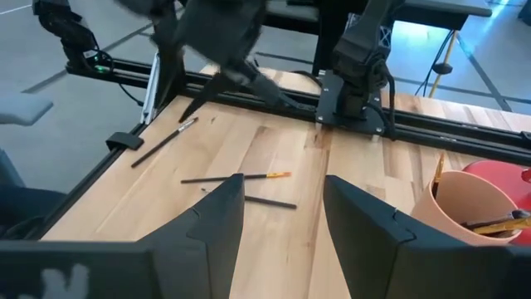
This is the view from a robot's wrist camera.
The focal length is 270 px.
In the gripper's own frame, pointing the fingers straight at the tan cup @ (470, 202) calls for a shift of 8 inches right and 4 inches down.
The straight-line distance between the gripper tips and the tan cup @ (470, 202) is 10 inches.
